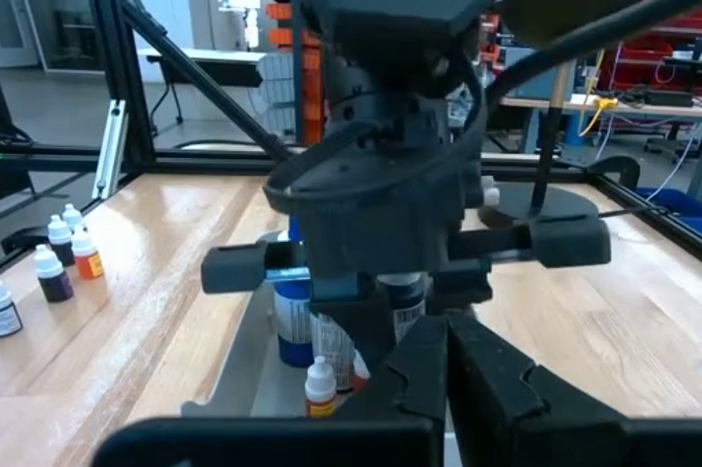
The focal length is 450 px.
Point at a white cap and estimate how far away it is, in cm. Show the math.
Pixel: (48, 267)
Endpoints: (37, 245), (53, 276)
Size in pixels = √((53 - 37)² + (276 - 245)²) = 35 px
Real size ≈ 2.7 cm
Distance from the camera = focal length · real size / size in pixels = 450 · 2.7 / 35 = 34.7 cm
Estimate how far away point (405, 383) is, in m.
0.068
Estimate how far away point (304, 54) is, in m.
2.366
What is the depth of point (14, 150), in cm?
66.7
